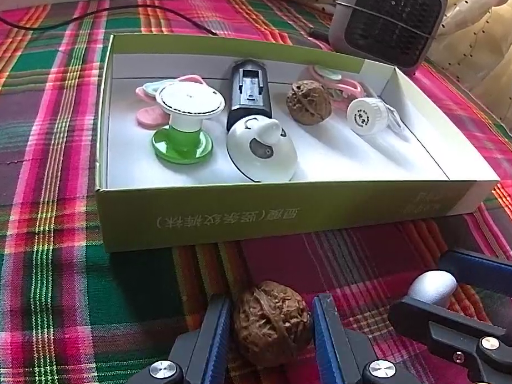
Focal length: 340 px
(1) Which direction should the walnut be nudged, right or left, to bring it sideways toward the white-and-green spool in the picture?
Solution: Left
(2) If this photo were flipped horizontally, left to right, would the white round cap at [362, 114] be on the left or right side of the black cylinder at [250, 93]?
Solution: Left
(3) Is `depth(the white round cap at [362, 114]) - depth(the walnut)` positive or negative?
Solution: Positive
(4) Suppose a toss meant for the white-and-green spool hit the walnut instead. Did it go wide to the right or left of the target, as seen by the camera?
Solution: Right
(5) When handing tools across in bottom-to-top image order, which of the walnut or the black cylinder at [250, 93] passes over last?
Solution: The black cylinder
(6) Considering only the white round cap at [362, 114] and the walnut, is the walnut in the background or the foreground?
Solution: The foreground
